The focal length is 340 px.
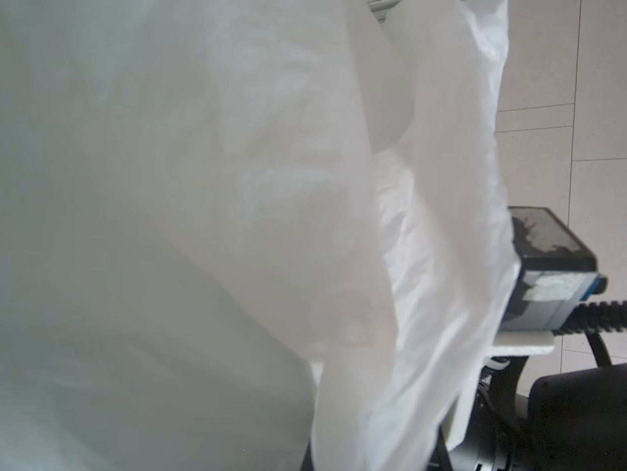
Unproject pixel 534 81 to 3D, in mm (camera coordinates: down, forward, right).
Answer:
(-285, 631, 441)

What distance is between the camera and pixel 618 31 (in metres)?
0.569

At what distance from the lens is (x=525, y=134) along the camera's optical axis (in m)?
0.648

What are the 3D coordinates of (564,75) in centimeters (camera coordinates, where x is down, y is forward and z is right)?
(-28.8, 60.9, 48.6)

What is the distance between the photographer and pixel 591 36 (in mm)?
585

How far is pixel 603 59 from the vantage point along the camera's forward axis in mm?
583

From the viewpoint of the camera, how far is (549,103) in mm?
625

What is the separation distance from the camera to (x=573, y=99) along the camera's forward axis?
608 mm

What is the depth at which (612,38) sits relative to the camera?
1.880 feet

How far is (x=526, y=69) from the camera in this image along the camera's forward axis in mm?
633

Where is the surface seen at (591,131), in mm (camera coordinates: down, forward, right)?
(-186, 603, 535)

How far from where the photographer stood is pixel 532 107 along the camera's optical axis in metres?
0.637
